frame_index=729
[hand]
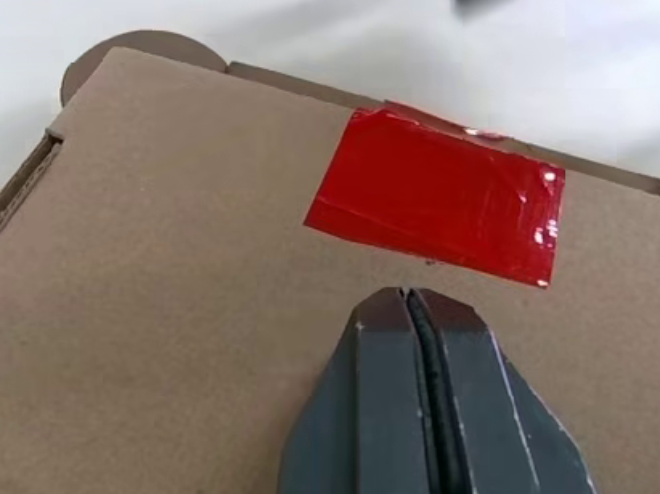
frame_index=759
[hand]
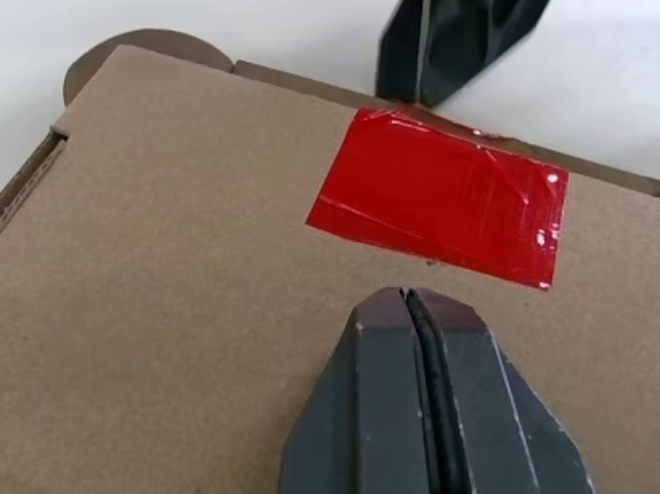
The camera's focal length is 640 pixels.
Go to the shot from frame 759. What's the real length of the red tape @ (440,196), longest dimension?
around 4.4 centimetres
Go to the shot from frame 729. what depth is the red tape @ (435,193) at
About 12.1 centimetres from the camera.
